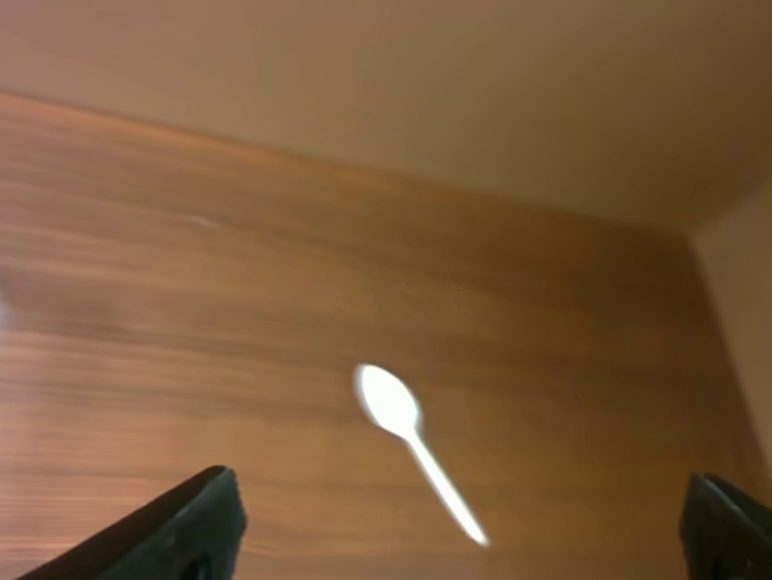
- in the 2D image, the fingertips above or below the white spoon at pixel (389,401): below
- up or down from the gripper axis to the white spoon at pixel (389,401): down
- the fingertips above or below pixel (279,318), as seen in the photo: below
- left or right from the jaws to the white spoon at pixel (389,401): left
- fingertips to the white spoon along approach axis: 0.319 m
